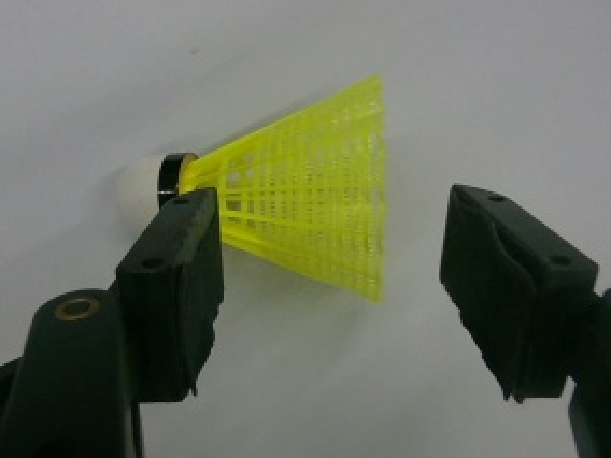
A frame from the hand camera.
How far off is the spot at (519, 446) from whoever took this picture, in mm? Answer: 162 mm
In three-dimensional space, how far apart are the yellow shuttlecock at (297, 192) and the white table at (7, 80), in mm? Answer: 116 mm
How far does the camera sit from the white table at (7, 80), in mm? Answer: 159 mm
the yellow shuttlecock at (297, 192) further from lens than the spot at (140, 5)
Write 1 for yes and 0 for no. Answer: 0
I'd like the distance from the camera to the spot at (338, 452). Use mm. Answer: 151 mm
